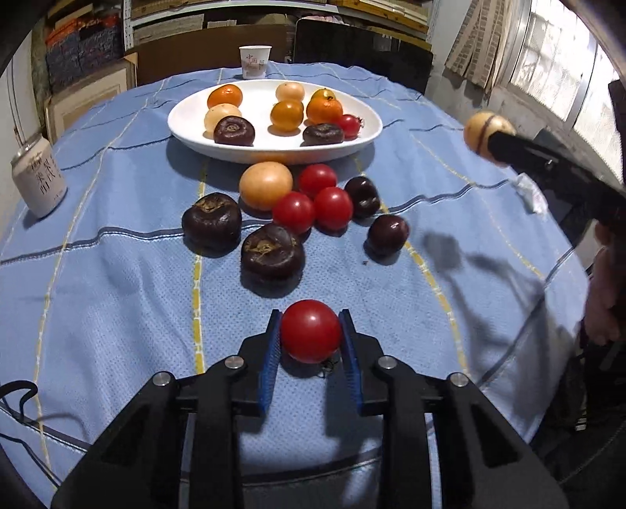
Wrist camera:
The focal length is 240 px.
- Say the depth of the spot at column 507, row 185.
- 280 millimeters.
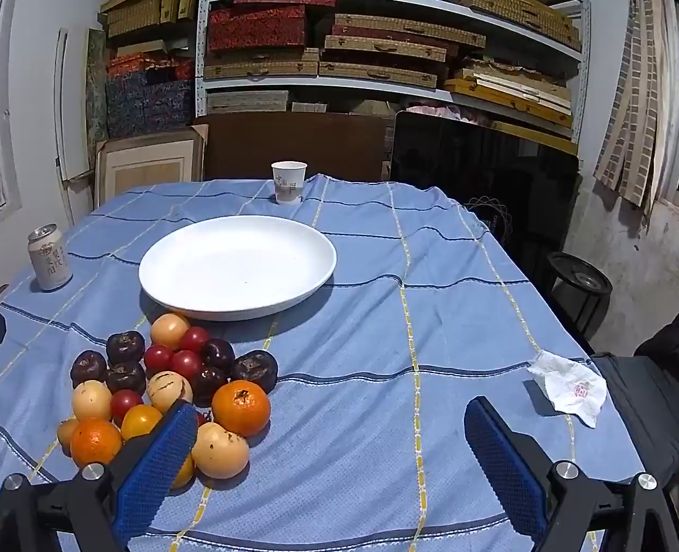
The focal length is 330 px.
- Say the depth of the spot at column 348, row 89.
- 1398 millimeters.
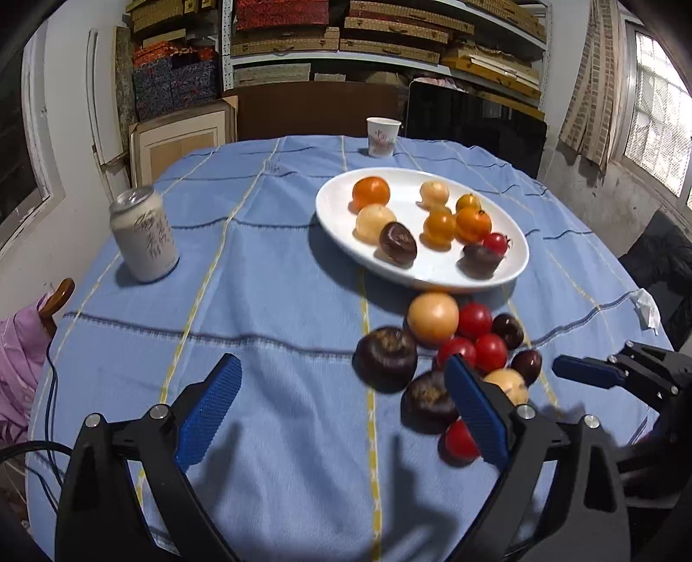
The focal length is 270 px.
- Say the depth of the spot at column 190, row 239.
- 286 millimeters.
